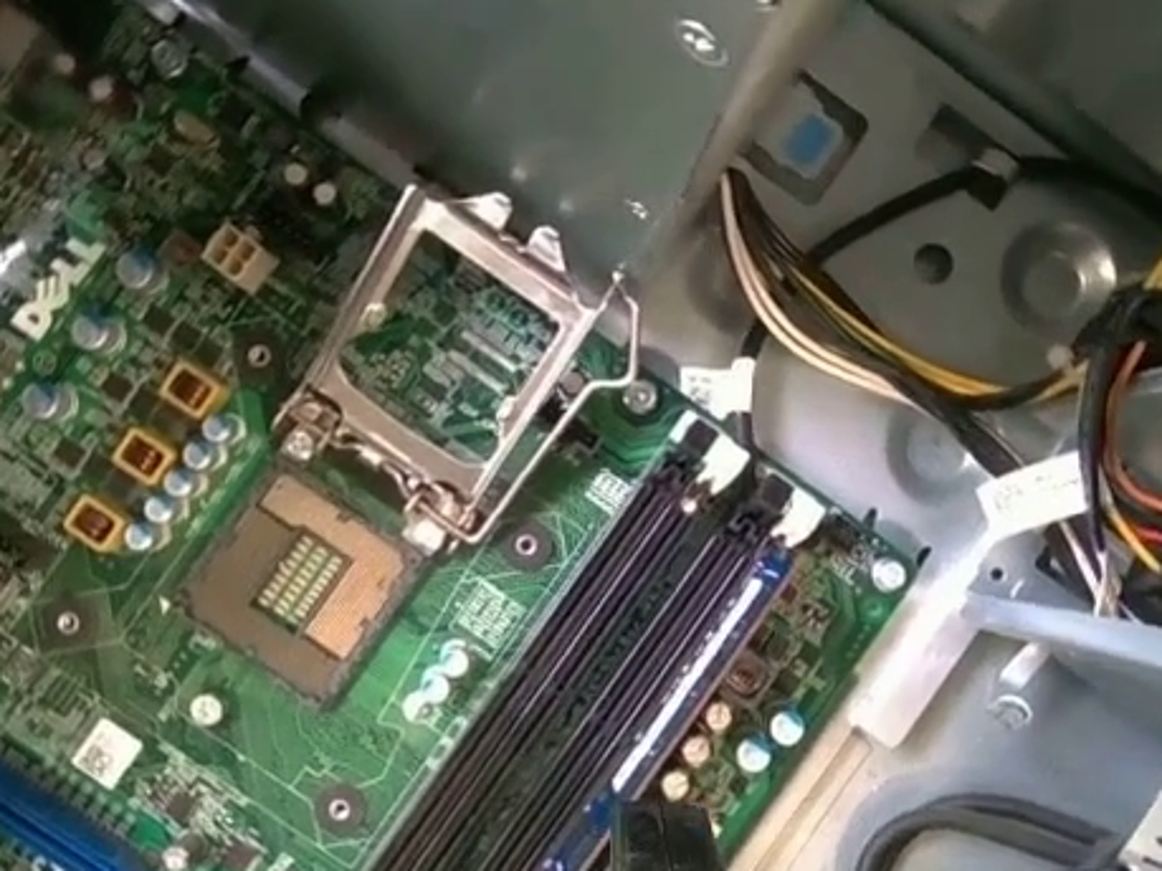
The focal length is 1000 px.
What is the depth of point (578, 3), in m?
0.115
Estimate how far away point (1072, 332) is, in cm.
25.1
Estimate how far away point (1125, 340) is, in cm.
19.3
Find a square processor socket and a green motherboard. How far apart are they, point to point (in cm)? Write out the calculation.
Square processor socket: pixel (299, 588), depth ≈ 23.0 cm
Green motherboard: pixel (46, 495), depth ≈ 22.7 cm
Gap in the image plane ≈ 6.1 cm
Depth gap = 23.0 - 22.7 = 0.3 cm
Total distance = √(gap in the image plane² + depth gap²) = √(6.1² + 0.3²) = 6.1 cm
